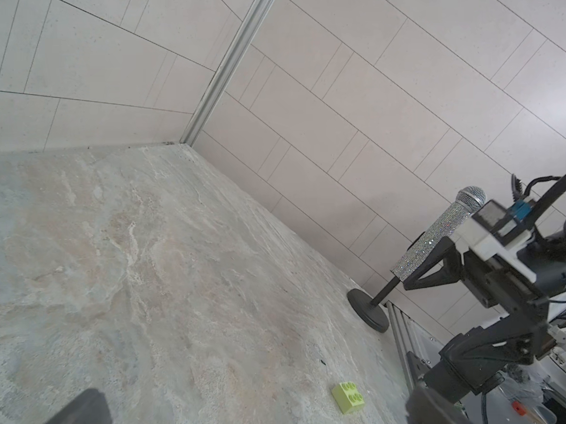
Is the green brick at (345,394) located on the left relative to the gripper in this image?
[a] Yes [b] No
b
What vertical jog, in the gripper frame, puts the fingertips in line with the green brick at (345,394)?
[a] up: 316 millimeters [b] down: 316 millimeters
b
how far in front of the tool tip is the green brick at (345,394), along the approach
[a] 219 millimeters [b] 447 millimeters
a
